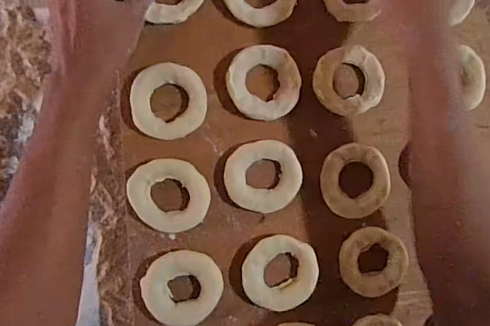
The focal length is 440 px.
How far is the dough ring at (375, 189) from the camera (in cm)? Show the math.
Opposite edges: (354, 142), (354, 219)
Physical size ~ 8.2 cm
Apparent size = 219 - 142 = 77 px
Distance from the camera = focal length * physical size / apparent size = 440 * 8.2 / 77 = 46.9 cm
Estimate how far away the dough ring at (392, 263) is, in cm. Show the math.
Opposite edges: (373, 227), (373, 297)
Physical size ~ 7.6 cm
Apparent size = 297 - 227 = 70 px
Distance from the camera = focal length * physical size / apparent size = 440 * 7.6 / 70 = 47.8 cm
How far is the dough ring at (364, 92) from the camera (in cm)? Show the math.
Opposite edges: (312, 80), (385, 80)
Physical size ~ 7.8 cm
Apparent size = 385 - 312 = 73 px
Distance from the camera = focal length * physical size / apparent size = 440 * 7.8 / 73 = 47.0 cm
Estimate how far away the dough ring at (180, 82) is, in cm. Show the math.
Opposite edges: (128, 101), (207, 101)
Physical size ~ 7.8 cm
Apparent size = 207 - 128 = 79 px
Distance from the camera = focal length * physical size / apparent size = 440 * 7.8 / 79 = 43.4 cm
